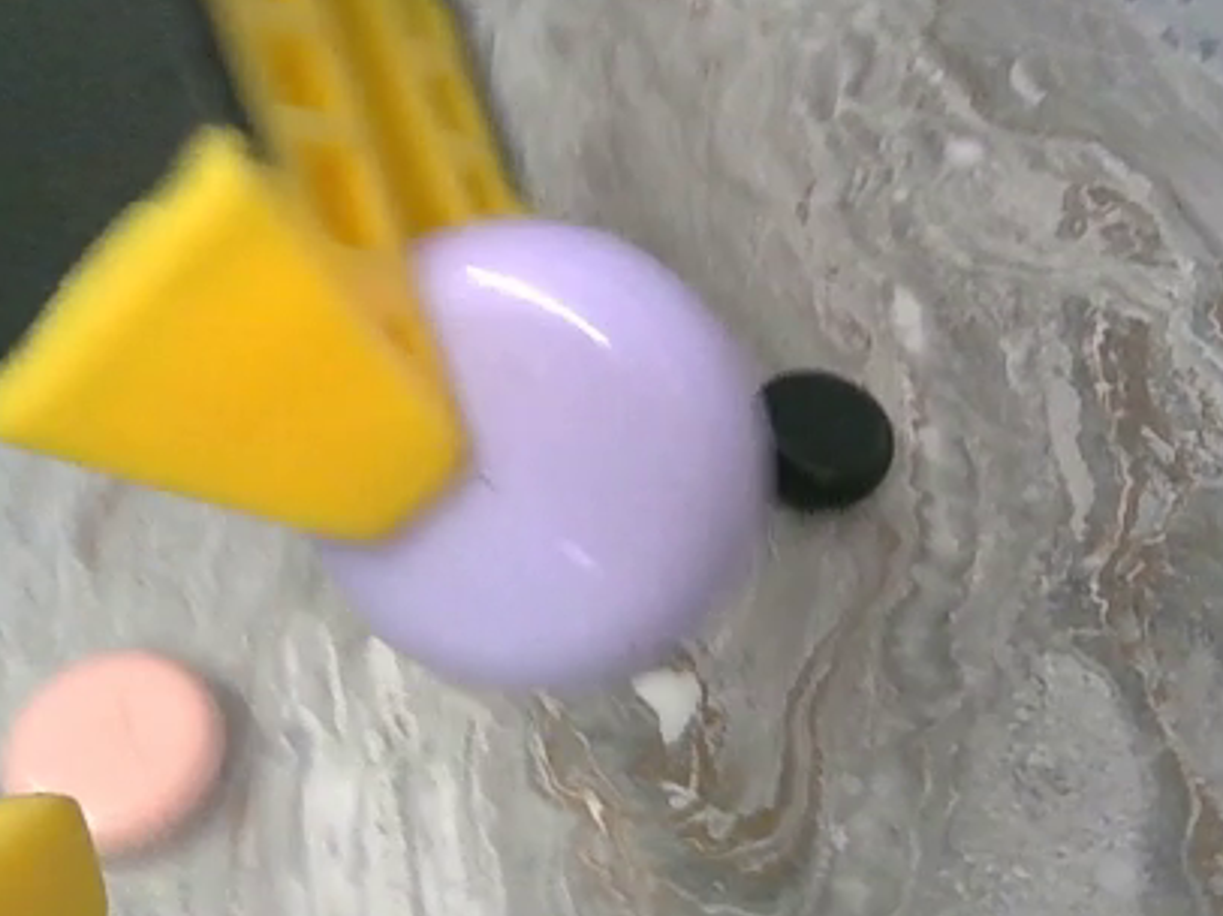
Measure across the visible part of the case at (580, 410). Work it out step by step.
Physical size ≈ 4.8 cm
Edge pixels: (494, 686), (632, 249)
Size in pixels = √((632 - 494)² + (686 - 249)²) = 458 px
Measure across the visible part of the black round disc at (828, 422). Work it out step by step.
Physical size ≈ 4.6 cm
Edge pixels: (820, 371), (843, 508)
Size in pixels = √((843 - 820)² + (508 - 371)²) = 139 px
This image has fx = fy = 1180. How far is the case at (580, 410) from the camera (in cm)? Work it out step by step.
Distance from the camera = focal length · physical size / size in pixels = 1180 · 4.8 / 458 = 12.4 cm
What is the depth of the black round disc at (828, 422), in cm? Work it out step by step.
Distance from the camera = focal length · physical size / size in pixels = 1180 · 4.6 / 139 = 39.1 cm
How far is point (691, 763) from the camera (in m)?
0.313
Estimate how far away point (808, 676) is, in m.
0.335
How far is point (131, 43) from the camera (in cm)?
9.3
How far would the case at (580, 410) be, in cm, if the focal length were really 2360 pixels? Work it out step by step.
Distance from the camera = focal length · physical size / size in pixels = 2360 · 4.8 / 458 = 24.7 cm
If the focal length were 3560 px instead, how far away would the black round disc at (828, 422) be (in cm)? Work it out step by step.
Distance from the camera = focal length · physical size / size in pixels = 3560 · 4.6 / 139 = 117.8 cm
